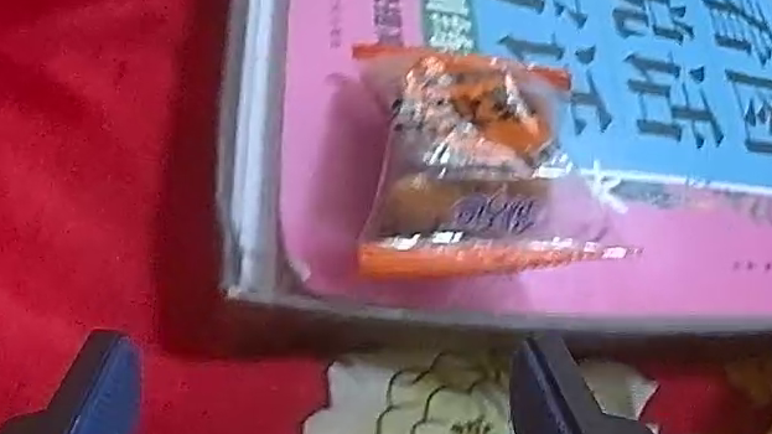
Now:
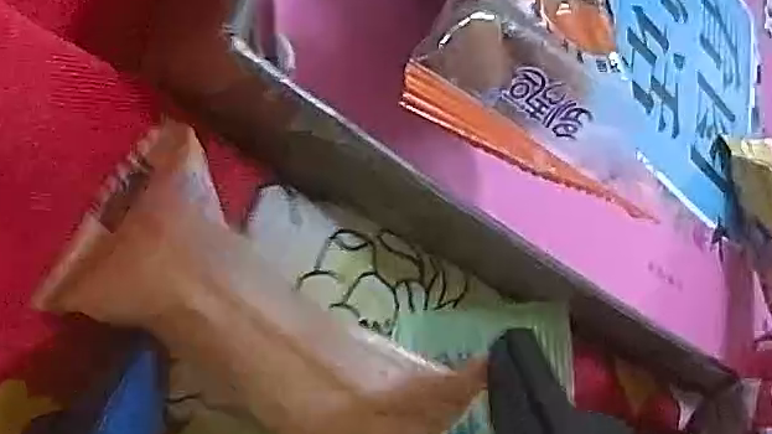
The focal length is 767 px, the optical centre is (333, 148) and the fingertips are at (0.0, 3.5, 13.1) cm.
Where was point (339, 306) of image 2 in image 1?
[421, 424]
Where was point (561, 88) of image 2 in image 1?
[504, 197]
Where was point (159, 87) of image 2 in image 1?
[225, 334]
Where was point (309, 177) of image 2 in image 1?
[361, 344]
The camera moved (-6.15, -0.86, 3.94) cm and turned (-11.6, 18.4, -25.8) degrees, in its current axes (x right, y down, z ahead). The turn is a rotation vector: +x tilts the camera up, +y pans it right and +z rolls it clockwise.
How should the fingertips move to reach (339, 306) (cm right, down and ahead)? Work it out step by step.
Match in image 1: (421, 424)
Lens distortion: small
Corrected for the turn = (421, 424) rotated by (11.6, -18.4, 25.8) degrees = (87, 225)
Parallax in x = 87 - 339 = -252 px
Pixels from centre = 87 - 333 = -246 px
Depth = (focal length * move right - pixels from centre * move ahead) / parallax = (767 * (-6.15) - (-246) * 3.94) / (-252) = (-4717.05 - (-969.24)) / (-252) = -3747.81 / (-252) = 14.9 cm
Right of the camera = (x - centre x) * depth / focal length = (339 - 333) * 14.9 / 767 = 0.1 cm
Down from the camera = (y - centre y) * depth / focal length = (306 - 148) * 14.9 / 767 = 3.1 cm
Offset = (right, down, depth) - fingertips = (0.1, 3.1, 14.9) - (0.0, 3.5, 13.1) = (0.1, -0.4, 1.8) cm
Between the fingers? no
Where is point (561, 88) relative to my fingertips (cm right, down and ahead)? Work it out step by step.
Match in image 1: (504, 197)
Lens distortion: small
Corrected for the turn = (504, 197) rotated by (11.6, -18.4, 25.8) degrees = (259, 59)
Parallax in x = 259 - 561 = -302 px
Pixels from centre = 259 - 333 = -74 px
Depth = (focal length * move right - pixels from centre * move ahead) / parallax = (767 * (-6.15) - (-74) * 3.94) / (-302) = (-4717.05 - (-291.56)) / (-302) = -4425.49 / (-302) = 14.7 cm
Right of the camera = (x - centre x) * depth / focal length = (561 - 333) * 14.7 / 767 = 4.4 cm
Down from the camera = (y - centre y) * depth / focal length = (88 - 148) * 14.7 / 767 = -1.1 cm
Offset = (right, down, depth) - fingertips = (4.4, -1.1, 14.7) - (0.0, 3.5, 13.1) = (4.4, -4.6, 1.6) cm
Between the fingers? no
